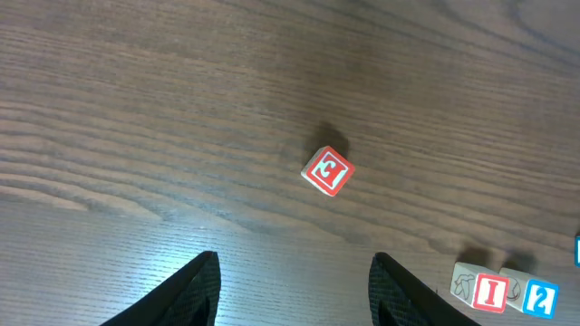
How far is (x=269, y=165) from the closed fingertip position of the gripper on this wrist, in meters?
0.17

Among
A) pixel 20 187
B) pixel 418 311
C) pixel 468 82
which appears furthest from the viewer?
pixel 468 82

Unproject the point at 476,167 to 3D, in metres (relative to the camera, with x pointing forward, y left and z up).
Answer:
(0.278, -0.174, -0.004)

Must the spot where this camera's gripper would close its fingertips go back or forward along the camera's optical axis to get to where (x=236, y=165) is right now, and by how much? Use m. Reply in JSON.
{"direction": "forward", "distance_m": 0.160}

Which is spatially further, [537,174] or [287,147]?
[537,174]

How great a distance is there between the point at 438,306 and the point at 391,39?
10.33 inches

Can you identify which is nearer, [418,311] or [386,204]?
[418,311]

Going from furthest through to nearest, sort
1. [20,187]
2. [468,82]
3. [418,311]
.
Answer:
[468,82] > [20,187] > [418,311]

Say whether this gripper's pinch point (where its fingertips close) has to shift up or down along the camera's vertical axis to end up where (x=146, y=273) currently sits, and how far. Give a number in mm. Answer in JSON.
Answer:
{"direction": "down", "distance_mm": 60}

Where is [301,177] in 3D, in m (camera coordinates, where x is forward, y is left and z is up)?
(0.261, -0.008, -0.012)

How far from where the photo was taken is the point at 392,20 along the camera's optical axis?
272 mm

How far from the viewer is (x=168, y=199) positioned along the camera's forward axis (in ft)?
0.82

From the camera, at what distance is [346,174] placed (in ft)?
0.77

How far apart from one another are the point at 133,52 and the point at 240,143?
0.389 ft

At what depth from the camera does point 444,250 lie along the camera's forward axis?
27.3cm

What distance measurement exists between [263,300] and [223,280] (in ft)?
0.13

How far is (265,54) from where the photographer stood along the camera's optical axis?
0.851ft

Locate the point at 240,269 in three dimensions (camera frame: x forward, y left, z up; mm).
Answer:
(254, 45, -92)

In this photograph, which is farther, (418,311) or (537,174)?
(537,174)

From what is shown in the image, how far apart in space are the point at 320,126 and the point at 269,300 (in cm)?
15.9

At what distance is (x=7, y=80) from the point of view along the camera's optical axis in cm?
23.8

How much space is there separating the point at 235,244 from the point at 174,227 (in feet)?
0.17

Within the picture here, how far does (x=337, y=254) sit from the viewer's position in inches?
10.35

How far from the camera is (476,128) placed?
0.913 feet

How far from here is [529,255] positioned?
0.923 ft

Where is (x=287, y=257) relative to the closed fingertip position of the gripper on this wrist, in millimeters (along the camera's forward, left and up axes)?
(163, 3, -49)

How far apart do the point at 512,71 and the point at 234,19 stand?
0.27 m
